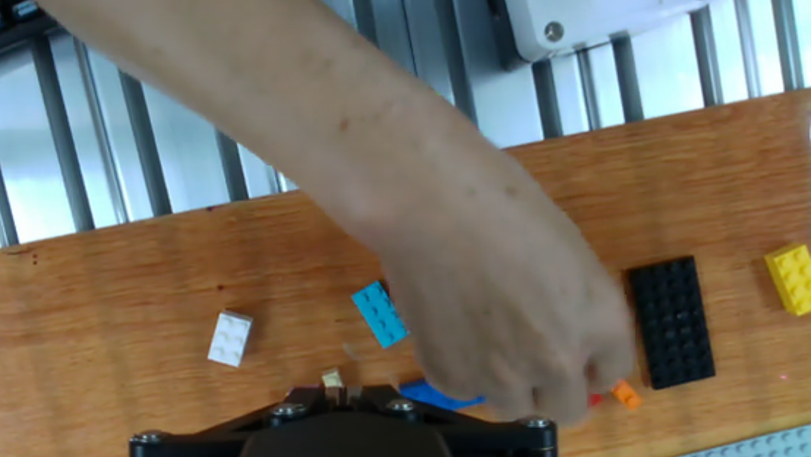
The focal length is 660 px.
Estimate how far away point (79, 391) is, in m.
0.346
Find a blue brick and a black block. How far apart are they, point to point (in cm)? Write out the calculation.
Blue brick: at (374, 301), depth ≈ 33.7 cm
Black block: at (666, 286), depth ≈ 33.2 cm
Gap in the image plane ≈ 14.6 cm
Depth gap = 33.7 - 33.2 = 0.5 cm
Straight-line distance = sqrt(gap in the image plane^2 + depth gap^2) = sqrt(14.6^2 + 0.5^2) = 14.6 cm
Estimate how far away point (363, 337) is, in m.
0.342
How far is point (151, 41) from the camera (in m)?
0.205
